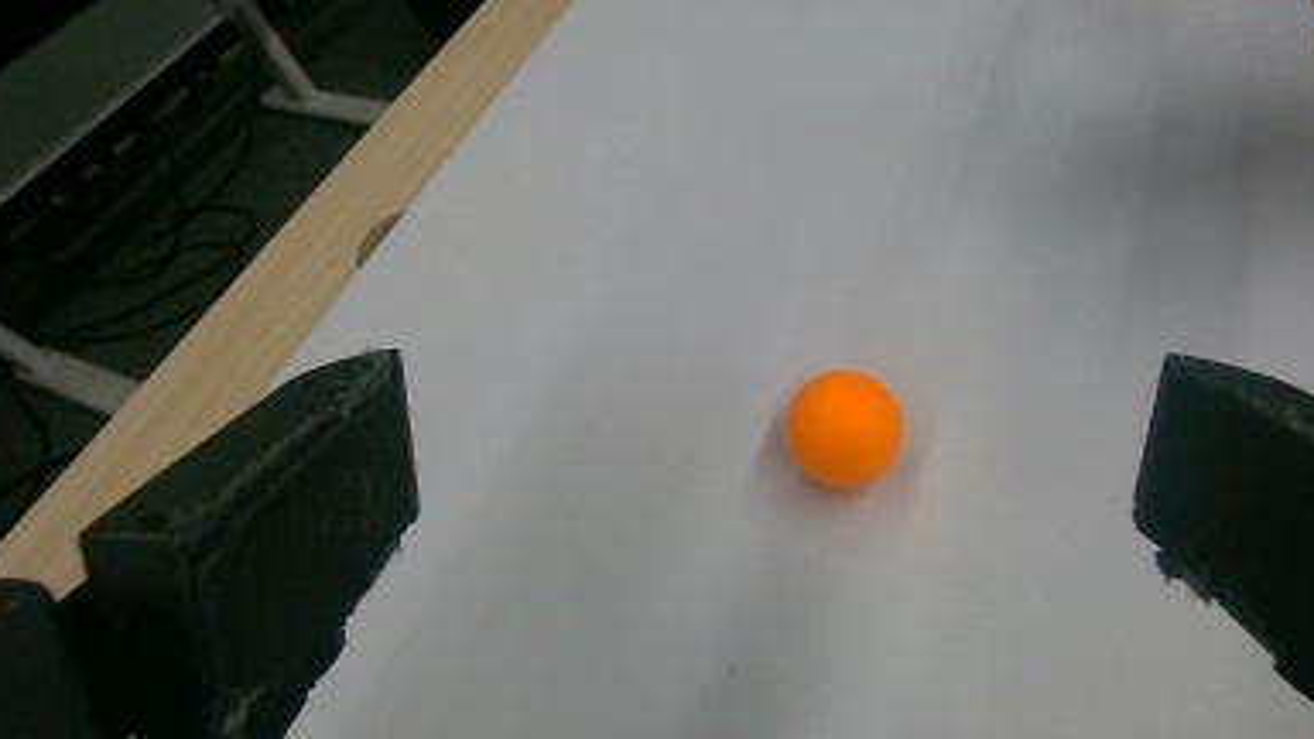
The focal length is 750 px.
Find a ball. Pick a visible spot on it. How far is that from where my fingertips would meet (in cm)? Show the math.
Where the fingertips would meet: pixel (771, 378), depth: about 11.4 cm
Ball: pixel (846, 429), depth: about 24.3 cm
Ahead = object depth - fingertip depth = 24.3 - 11.4 = 12.9 cm
Right of the fingertips: about 3.5 cm
Down from the fingertips: about 2.5 cm
Total distance = sqrt(ahead^2 + right^2 + down^2) = sqrt(12.9^2 + 3.5^2 + 2.5^2) = 13.6 cm
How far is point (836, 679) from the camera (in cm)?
23.4
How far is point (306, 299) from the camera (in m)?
0.396
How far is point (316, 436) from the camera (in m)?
0.067
